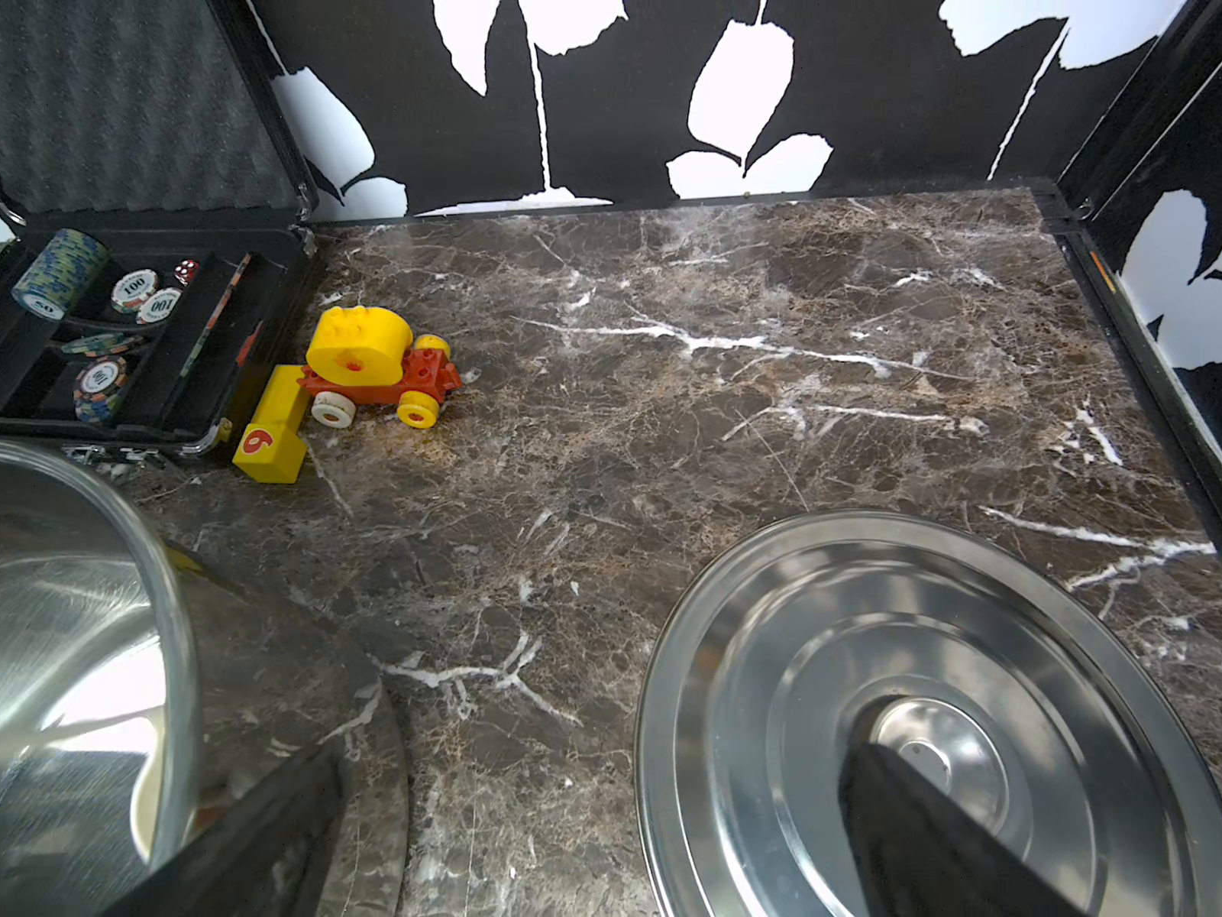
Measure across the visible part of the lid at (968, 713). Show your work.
Actual size ≈ 26.3 cm
Edge pixels: (640, 714), (1173, 713)
Size in the image = sqrt((1173 - 640)^2 + (714 - 713)^2) = 533 px
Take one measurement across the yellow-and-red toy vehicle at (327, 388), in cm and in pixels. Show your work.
Actual size ≈ 15.0 cm
Edge pixels: (252, 419), (445, 341)
Size in the image = sqrt((445 - 252)^2 + (419 - 341)^2) = 208 px
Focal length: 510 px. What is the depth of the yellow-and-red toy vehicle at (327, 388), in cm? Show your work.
Distance = focal length * actual size / size in the image = 510 * 15.0 / 208 = 36.8 cm
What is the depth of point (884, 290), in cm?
39.2
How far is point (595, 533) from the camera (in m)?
0.33
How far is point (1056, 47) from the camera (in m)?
0.38
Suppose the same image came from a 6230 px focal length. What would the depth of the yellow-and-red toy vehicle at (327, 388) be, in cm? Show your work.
Distance = focal length * actual size / size in the image = 6230 * 15.0 / 208 = 449.3 cm
